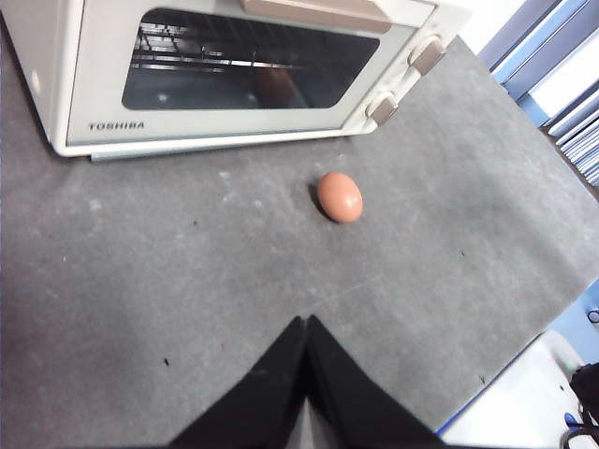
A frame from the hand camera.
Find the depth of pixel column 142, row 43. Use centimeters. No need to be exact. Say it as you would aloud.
twenty-seven centimetres

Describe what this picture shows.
A brown egg lies on a dark grey speckled surface in front of a white Toshiba oven, with a dark gripper tip at the bottom edge.

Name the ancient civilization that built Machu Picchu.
The Inca

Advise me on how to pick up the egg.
Grip it gently around its sides with light, even pressure so the shell doesn't crack.

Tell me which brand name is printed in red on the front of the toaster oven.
It's dark lettering, not red: TOSHIBA.

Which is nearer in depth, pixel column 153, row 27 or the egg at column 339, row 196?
pixel column 153, row 27

